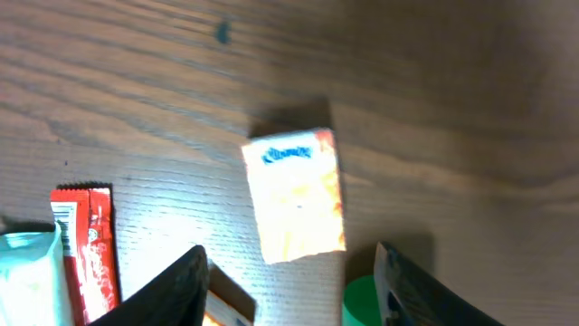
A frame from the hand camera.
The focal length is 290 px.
What is the Euclidean distance from the gripper fingertips to the orange-and-white tissue pack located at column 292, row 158? (in m) Roughly is fine. -> ~0.08 m
left or right to line up w/ the red snack bar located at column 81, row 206? -> left
Along the gripper's pointing direction, how far is the fingertip plane from the red snack bar? (in m) Roughly is fine. -> ~0.08 m
